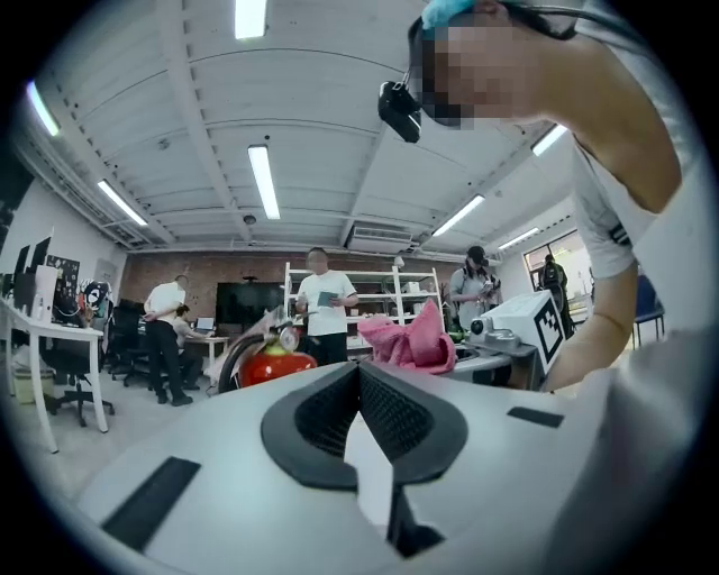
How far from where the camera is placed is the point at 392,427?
85 mm

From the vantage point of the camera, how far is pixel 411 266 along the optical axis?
4157mm

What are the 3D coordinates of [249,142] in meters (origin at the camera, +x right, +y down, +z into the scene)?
(-1.256, -1.655, 1.417)

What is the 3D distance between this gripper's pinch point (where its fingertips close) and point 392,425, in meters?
0.044

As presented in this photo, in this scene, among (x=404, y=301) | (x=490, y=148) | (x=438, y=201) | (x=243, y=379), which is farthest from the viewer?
(x=404, y=301)

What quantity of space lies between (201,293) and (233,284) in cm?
104.1

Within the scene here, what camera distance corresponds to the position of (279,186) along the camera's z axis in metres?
2.207

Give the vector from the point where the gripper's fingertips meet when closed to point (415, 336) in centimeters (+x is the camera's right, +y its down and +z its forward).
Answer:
(4.7, -0.3, 4.4)

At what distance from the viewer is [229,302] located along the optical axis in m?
2.530

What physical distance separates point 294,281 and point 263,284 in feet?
2.083

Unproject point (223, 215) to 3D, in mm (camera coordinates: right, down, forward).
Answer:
(-2507, -1285, 2526)

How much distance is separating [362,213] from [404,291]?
177.3cm

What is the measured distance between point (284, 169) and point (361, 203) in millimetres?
1228

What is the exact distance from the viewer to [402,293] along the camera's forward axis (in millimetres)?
3444

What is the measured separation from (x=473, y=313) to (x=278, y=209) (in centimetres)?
275.0

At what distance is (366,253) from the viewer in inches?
153.07

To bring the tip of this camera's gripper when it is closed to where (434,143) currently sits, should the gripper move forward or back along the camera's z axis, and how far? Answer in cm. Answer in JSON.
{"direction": "forward", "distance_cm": 153.2}

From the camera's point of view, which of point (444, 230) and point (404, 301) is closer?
point (444, 230)

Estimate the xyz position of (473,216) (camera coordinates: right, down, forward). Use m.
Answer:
(2.454, -1.449, 3.059)

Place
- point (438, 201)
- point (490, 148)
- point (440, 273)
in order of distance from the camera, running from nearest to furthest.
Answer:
point (490, 148) < point (438, 201) < point (440, 273)

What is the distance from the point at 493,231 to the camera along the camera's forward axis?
11.910 feet

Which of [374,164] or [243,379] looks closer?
[243,379]

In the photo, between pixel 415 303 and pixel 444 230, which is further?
pixel 415 303

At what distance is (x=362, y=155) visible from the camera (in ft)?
6.080

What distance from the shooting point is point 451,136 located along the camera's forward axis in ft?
4.981

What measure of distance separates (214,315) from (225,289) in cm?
75.7

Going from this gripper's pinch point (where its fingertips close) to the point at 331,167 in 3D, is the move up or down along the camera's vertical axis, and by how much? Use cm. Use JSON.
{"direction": "up", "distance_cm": 162.2}
